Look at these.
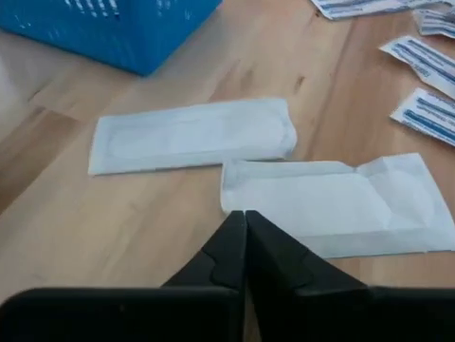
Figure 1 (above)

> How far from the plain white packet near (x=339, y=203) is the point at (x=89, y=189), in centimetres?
10.1
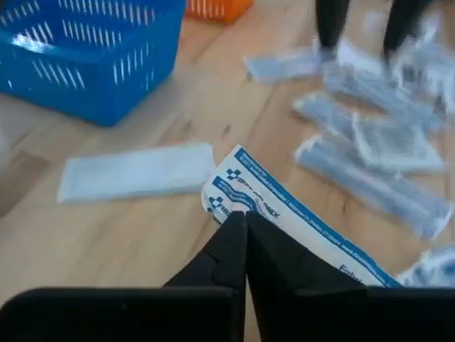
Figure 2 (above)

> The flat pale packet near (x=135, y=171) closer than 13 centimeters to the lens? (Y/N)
N
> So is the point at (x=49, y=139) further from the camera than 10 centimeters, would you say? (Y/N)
Y
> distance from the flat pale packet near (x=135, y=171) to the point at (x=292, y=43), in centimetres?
22.2
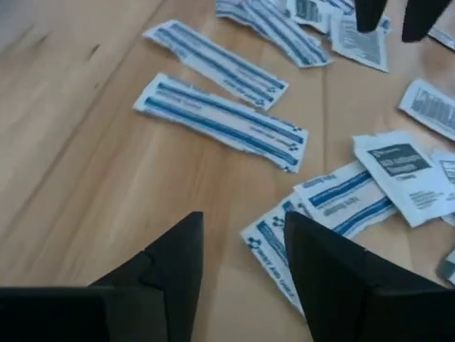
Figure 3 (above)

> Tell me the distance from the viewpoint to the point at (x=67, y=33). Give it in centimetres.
17.1
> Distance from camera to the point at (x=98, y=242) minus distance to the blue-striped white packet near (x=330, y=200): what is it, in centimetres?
-3.5
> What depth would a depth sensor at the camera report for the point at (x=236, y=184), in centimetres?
14.1
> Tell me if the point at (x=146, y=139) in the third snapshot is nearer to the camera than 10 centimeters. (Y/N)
N
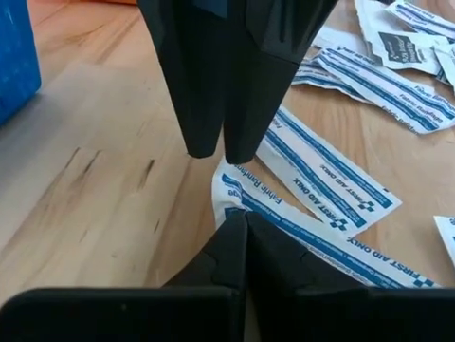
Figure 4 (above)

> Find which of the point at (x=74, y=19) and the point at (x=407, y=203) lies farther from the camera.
point at (x=74, y=19)
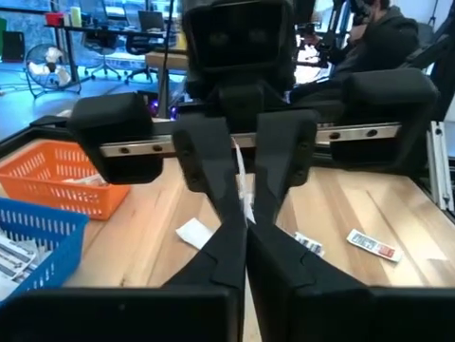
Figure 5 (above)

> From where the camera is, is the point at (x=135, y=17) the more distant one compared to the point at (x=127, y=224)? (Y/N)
Y
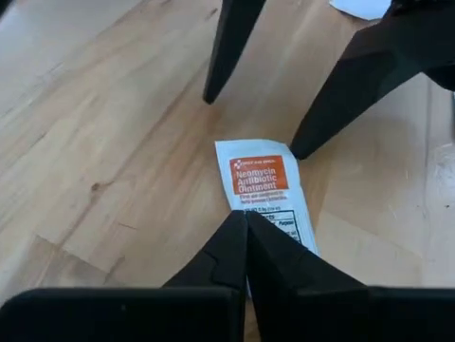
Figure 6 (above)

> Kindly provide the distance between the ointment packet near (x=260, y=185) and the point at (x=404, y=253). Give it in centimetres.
5.6
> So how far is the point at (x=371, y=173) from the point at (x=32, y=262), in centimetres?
12.4
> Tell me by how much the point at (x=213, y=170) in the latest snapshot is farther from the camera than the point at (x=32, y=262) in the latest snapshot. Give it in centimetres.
2.8
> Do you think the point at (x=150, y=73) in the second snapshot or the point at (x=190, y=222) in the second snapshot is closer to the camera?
point at (x=190, y=222) in the second snapshot
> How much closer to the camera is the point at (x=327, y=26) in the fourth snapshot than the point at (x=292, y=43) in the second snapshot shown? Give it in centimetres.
8.9
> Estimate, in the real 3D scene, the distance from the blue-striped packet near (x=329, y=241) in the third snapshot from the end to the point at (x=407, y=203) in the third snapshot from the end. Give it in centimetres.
3.9
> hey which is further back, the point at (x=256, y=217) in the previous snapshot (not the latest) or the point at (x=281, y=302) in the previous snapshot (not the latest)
point at (x=256, y=217) in the previous snapshot (not the latest)
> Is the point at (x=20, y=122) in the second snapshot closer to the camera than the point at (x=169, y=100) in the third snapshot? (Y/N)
N
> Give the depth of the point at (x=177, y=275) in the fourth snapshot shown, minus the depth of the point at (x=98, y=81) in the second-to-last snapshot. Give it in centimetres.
-387.7
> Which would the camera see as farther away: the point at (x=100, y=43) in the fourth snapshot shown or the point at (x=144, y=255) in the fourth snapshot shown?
point at (x=100, y=43) in the fourth snapshot shown
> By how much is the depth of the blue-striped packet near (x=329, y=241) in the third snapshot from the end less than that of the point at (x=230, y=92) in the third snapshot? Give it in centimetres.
6.6
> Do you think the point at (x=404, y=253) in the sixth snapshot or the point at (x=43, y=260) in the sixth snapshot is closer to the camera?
point at (x=43, y=260) in the sixth snapshot
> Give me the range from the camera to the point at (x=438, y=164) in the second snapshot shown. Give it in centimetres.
20.0
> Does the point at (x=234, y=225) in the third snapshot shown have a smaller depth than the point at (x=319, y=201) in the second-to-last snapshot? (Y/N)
Y
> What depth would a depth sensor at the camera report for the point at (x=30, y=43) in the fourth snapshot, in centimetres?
15.0
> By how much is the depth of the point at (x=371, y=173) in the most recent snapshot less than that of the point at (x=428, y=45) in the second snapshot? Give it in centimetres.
18.6
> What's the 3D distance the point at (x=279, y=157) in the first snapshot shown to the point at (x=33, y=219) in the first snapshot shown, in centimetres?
10.2
